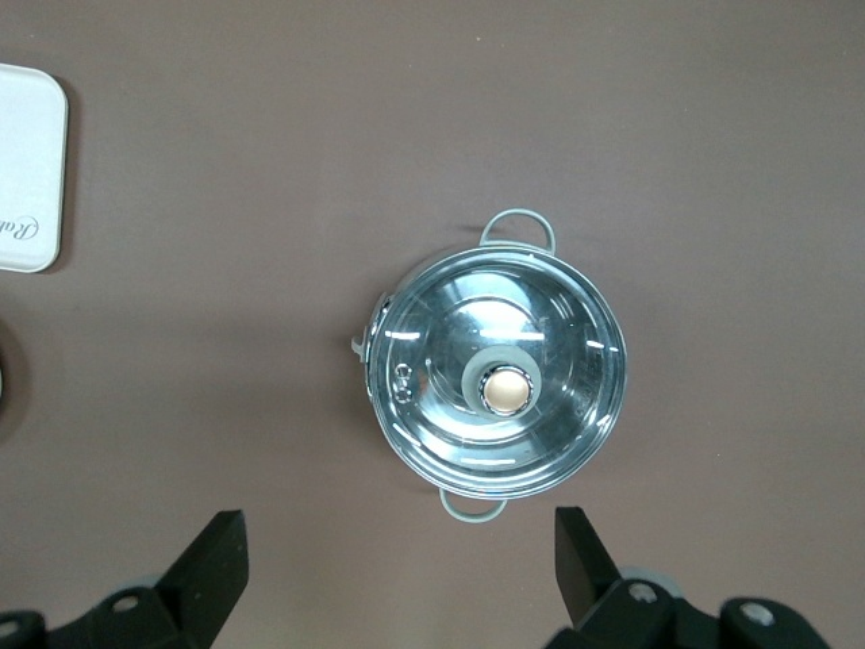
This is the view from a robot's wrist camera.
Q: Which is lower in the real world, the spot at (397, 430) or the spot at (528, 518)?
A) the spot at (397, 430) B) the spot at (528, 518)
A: B) the spot at (528, 518)
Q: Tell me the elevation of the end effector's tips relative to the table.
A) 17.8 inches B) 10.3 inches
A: A) 17.8 inches
